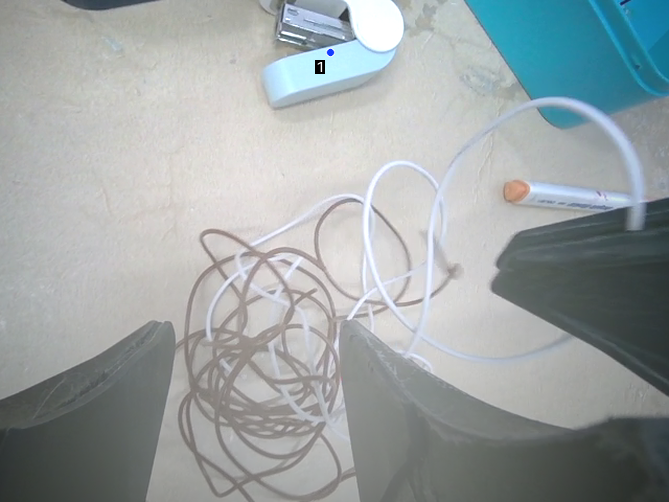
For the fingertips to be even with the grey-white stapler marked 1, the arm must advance twelve centimetres.
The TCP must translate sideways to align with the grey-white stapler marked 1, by three centimetres to the right.
